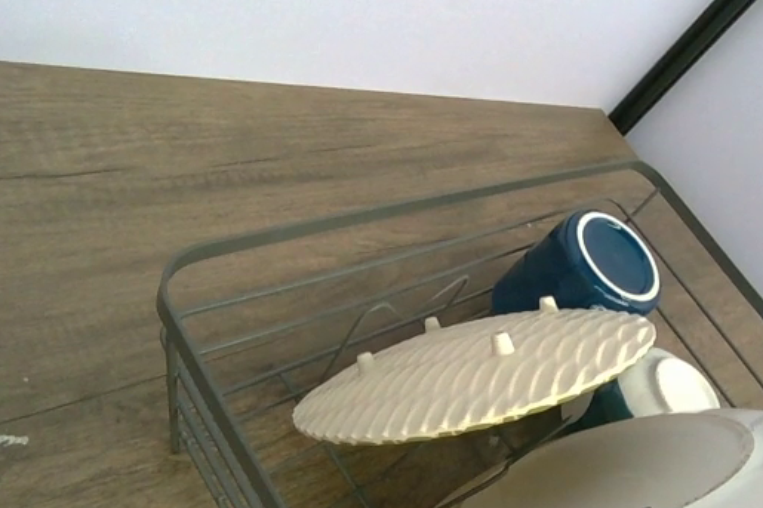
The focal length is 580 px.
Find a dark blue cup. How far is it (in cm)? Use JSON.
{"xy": [591, 261], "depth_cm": 36.1}
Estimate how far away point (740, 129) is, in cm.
72.1
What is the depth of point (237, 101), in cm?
42.9
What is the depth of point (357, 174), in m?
0.46
